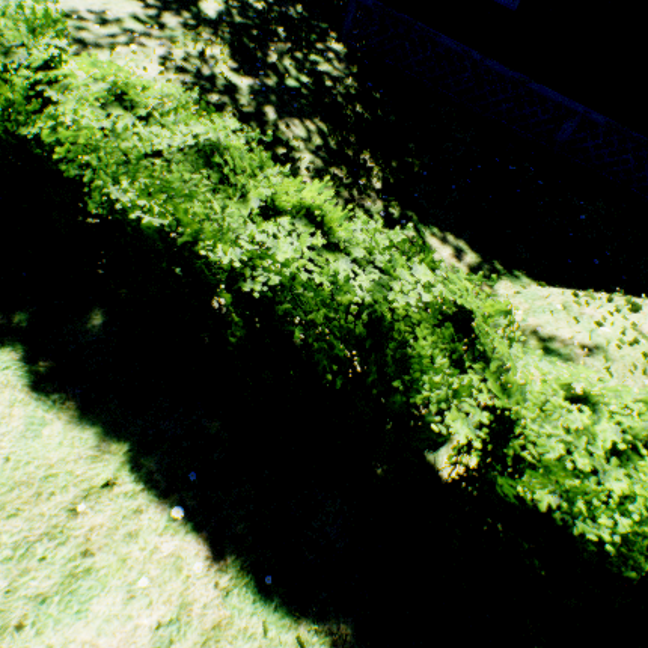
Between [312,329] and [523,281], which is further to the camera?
[523,281]

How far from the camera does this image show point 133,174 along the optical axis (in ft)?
11.0

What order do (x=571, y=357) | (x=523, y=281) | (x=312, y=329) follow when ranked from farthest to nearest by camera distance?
1. (x=523, y=281)
2. (x=571, y=357)
3. (x=312, y=329)

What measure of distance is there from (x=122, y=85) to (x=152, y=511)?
3432 mm

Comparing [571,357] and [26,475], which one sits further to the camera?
[571,357]

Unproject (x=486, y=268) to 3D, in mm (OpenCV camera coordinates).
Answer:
(2248, -797, 6493)

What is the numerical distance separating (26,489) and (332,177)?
510 centimetres

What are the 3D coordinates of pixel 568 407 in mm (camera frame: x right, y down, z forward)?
(1593, 516, 3135)

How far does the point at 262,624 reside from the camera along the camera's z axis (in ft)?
11.5

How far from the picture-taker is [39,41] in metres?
3.87

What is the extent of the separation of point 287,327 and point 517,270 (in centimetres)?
466

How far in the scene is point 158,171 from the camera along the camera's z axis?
3379 millimetres

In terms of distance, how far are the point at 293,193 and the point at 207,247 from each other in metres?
0.82

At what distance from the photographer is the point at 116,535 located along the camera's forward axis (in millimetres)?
3532

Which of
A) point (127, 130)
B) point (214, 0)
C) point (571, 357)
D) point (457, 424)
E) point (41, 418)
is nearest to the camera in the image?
point (457, 424)

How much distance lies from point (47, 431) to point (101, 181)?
6.18 feet

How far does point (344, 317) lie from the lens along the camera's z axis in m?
3.14

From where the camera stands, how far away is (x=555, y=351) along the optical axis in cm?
551

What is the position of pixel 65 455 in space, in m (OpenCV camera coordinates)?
(-1.85, 0.91, 3.70)

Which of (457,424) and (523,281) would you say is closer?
(457,424)

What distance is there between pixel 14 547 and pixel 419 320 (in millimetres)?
2861

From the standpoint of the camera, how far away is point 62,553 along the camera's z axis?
3326 mm

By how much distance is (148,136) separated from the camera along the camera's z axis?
3.53 metres
